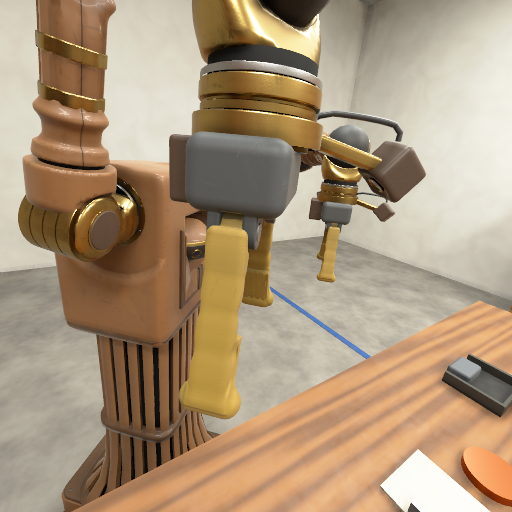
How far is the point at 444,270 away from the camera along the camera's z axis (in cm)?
353.9

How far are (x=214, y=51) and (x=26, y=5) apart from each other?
3.33 metres

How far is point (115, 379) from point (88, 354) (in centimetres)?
127.8

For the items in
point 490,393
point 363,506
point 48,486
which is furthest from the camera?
point 48,486

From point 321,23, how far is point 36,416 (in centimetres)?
486.2

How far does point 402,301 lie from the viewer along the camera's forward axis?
278.0 centimetres

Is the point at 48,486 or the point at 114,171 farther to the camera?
the point at 48,486

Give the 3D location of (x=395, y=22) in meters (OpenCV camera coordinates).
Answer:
(1.851, -3.098, 3.677)

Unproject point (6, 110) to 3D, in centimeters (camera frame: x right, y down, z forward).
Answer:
(-209.2, -122.0, 232.4)

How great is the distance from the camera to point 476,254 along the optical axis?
3236 millimetres

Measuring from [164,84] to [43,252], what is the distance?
211.8 centimetres

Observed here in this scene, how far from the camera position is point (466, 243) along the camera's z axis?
10.846 ft

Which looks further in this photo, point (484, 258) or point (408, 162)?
point (484, 258)

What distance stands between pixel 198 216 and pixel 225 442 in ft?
1.59

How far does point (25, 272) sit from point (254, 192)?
3.42 metres

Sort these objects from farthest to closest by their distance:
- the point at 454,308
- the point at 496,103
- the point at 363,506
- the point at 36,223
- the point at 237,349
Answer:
the point at 496,103, the point at 454,308, the point at 363,506, the point at 36,223, the point at 237,349

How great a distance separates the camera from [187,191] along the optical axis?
12.6 cm

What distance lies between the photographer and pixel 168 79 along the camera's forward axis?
2897mm

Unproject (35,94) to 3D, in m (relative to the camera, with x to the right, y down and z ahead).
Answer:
(-1.900, -1.392, 2.389)

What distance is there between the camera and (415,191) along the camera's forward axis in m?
3.72

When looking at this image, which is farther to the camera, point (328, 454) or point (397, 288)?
point (397, 288)

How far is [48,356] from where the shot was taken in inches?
66.01

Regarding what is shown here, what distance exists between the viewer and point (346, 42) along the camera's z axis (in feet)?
12.98
